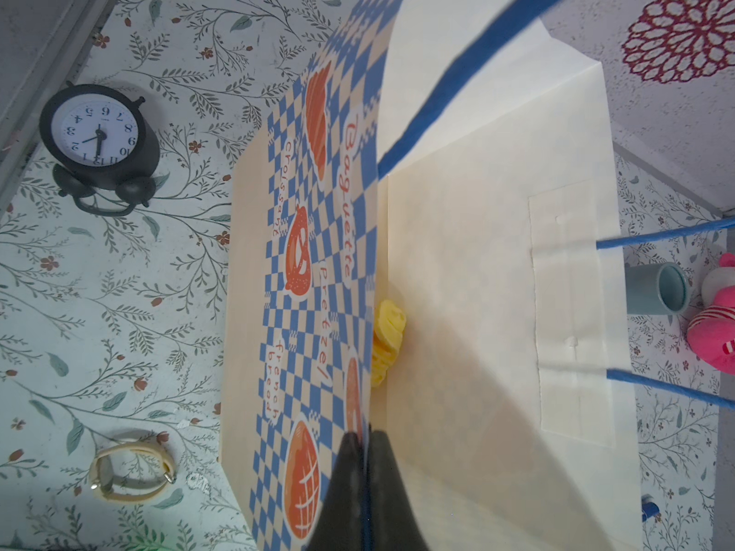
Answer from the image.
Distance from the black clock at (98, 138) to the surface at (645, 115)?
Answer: 80.6 cm
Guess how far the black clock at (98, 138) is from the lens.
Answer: 30.3 cm
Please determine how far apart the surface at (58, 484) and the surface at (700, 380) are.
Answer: 95.9 cm
